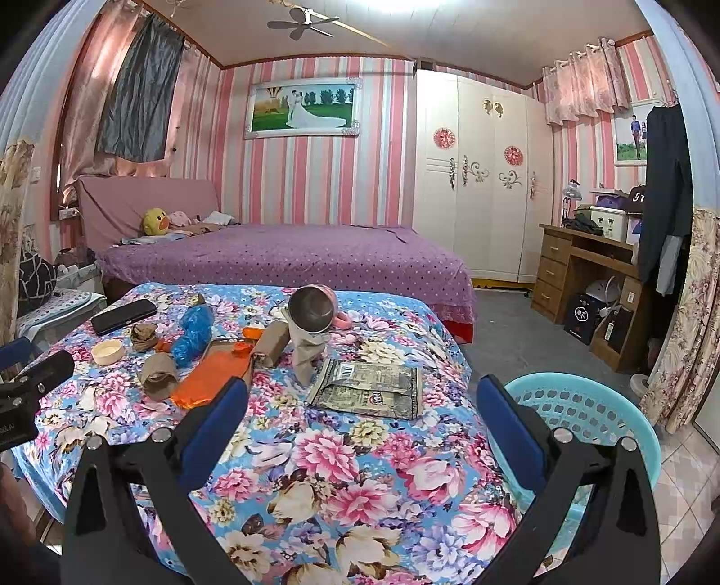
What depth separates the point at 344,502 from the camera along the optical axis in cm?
17.4

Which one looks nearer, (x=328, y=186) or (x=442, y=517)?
(x=442, y=517)

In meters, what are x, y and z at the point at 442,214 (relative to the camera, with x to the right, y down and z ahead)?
(0.752, -0.746, 2.416)

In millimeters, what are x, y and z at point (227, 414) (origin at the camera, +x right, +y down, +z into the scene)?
(-46, 41, 82)

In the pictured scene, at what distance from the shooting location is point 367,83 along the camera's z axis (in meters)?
2.503

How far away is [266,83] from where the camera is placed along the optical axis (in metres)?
2.445

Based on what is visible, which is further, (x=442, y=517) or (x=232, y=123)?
(x=232, y=123)

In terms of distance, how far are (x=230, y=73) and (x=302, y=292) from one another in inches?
146.45

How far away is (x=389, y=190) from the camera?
9.623 ft

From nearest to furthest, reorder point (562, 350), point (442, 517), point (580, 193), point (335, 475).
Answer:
point (442, 517)
point (335, 475)
point (562, 350)
point (580, 193)

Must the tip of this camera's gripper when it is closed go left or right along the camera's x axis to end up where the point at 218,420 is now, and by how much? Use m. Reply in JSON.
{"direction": "left", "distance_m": 0.048}

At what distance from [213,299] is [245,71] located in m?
3.508

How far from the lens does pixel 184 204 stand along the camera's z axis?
2212mm

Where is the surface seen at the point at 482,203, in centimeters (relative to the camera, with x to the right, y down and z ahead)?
(117.0, -88.2, 238.1)

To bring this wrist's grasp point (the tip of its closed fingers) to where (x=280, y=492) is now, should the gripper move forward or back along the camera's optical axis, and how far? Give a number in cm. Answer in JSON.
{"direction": "forward", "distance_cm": 4.7}

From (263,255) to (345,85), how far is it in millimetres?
2604

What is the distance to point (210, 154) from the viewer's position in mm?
2705

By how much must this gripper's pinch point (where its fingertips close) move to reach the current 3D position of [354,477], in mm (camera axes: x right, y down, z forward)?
(-7, 118, 70)

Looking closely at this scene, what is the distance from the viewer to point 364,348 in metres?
0.397

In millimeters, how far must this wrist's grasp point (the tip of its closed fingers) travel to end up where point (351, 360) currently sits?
249

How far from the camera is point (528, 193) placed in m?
2.328

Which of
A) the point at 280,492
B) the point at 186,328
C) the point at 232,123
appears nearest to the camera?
the point at 280,492

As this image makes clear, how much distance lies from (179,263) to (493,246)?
2615 mm

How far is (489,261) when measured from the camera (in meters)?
2.551

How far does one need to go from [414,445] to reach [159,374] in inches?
11.28

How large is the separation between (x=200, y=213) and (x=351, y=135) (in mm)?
1843

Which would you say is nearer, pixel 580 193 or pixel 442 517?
pixel 442 517
